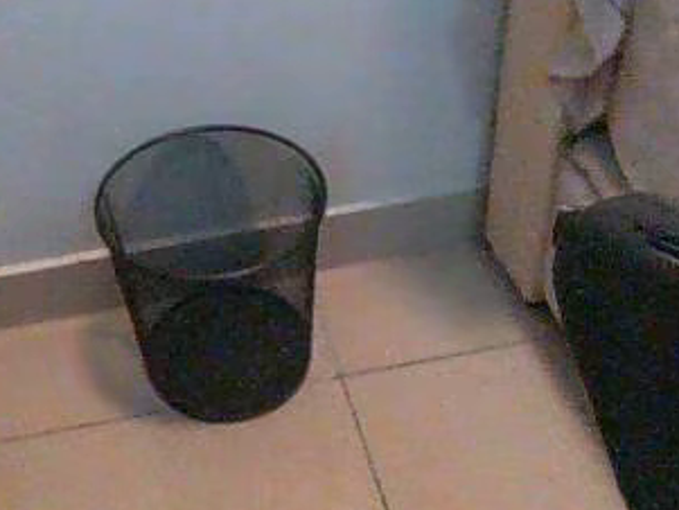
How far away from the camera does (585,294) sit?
0.319 feet

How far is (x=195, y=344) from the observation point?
996 mm

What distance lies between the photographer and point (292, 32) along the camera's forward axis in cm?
98.4

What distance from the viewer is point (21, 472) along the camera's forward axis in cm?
100.7

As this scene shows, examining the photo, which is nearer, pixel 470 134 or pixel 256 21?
pixel 256 21

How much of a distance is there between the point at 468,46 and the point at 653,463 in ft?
3.324

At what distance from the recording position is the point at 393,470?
3.384ft

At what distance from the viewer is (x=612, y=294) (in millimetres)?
91

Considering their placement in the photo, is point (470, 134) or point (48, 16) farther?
point (470, 134)

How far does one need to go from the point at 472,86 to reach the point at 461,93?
0.015 m

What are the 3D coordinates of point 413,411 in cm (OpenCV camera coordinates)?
(8.0, 17.6, 108.3)

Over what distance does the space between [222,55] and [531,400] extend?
0.518 meters

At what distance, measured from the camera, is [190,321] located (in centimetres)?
98.0

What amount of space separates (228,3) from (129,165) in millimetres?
223

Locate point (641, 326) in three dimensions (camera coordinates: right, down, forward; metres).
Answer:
(0.026, 0.006, 0.087)

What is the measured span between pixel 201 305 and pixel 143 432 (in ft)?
0.610

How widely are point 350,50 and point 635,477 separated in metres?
0.961

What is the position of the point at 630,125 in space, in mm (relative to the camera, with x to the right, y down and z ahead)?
(264, -120, 884)

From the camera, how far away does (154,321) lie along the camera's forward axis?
985mm

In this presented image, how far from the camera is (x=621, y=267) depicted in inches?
3.53
